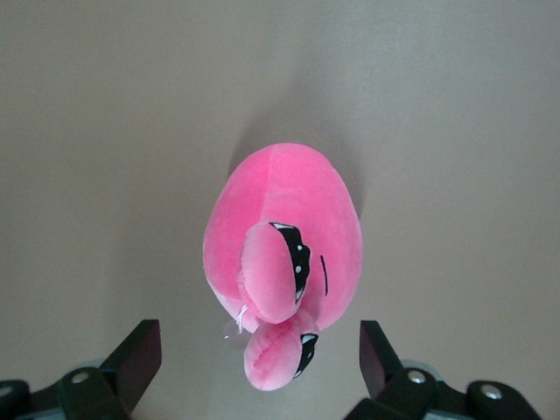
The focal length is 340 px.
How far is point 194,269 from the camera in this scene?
413 millimetres

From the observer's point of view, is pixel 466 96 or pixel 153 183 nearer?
pixel 466 96

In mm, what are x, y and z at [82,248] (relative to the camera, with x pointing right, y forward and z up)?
(-253, 426, -44)

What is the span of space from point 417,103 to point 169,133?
269 millimetres

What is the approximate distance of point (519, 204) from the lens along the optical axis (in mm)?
352

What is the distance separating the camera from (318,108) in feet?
1.167

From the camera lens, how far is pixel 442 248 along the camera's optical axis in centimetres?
37.1

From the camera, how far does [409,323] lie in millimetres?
393

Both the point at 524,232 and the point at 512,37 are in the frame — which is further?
the point at 524,232

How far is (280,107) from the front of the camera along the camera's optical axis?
360 mm

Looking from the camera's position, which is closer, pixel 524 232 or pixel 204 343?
pixel 524 232

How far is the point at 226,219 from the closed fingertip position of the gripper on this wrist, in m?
0.128

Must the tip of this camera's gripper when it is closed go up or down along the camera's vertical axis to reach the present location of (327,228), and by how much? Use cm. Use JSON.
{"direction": "up", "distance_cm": 5.1}

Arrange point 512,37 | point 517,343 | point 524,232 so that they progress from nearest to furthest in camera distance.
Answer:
point 512,37
point 524,232
point 517,343

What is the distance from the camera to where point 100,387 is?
9.9cm

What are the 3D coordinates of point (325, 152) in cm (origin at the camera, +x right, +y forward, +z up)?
(4.7, 36.4, 6.5)

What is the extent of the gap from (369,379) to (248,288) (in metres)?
0.081

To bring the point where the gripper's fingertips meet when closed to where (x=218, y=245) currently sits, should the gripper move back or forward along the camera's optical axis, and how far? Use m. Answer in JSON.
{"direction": "forward", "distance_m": 0.106}

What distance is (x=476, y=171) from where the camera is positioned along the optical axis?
350 mm

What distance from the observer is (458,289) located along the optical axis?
14.89 inches

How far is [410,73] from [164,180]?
29.0 centimetres

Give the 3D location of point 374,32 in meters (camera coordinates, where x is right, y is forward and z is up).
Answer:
(0.092, 0.334, 0.180)

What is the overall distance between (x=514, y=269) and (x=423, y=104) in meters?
0.206

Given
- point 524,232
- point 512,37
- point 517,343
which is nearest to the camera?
point 512,37

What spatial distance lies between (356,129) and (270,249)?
211 mm

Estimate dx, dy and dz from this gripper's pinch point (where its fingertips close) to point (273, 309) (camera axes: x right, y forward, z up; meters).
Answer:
(0.005, 0.029, 0.008)

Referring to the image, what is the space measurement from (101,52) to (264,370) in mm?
371
